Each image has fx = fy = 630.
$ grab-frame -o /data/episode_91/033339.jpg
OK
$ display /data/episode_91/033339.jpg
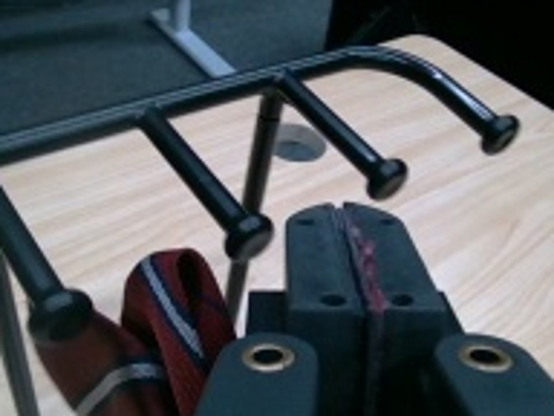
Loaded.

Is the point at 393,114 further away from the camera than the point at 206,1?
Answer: no
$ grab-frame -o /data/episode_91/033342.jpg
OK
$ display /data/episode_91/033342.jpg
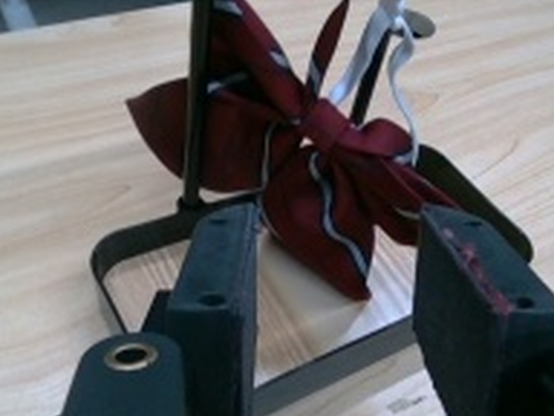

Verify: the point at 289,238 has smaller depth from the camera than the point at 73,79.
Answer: yes
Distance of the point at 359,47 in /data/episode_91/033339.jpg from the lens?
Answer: The image puts the point at 359,47 in /data/episode_91/033339.jpg at a depth of 20.1 centimetres.
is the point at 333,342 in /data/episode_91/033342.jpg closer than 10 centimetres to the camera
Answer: no
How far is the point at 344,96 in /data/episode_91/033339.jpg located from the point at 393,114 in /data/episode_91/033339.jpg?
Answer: The point at 344,96 in /data/episode_91/033339.jpg and the point at 393,114 in /data/episode_91/033339.jpg sit about 4.5 centimetres from each other.
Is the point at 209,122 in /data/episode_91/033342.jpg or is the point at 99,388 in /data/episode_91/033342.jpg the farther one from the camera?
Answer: From the camera's viewpoint, the farther of the point at 209,122 in /data/episode_91/033342.jpg and the point at 99,388 in /data/episode_91/033342.jpg is the point at 209,122 in /data/episode_91/033342.jpg.
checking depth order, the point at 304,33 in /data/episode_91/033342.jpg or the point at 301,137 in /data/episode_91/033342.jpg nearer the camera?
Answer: From the camera's viewpoint, the closer of the point at 304,33 in /data/episode_91/033342.jpg and the point at 301,137 in /data/episode_91/033342.jpg is the point at 301,137 in /data/episode_91/033342.jpg.
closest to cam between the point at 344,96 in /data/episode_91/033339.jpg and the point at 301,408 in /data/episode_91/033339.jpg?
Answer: Of the point at 301,408 in /data/episode_91/033339.jpg and the point at 344,96 in /data/episode_91/033339.jpg, the one nearer the lens is the point at 301,408 in /data/episode_91/033339.jpg.
